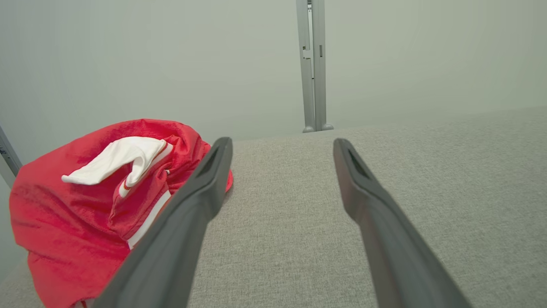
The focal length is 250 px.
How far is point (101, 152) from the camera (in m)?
0.300
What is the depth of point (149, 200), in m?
0.251
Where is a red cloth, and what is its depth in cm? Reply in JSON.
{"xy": [75, 222], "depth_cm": 24.5}
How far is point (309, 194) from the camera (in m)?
0.323
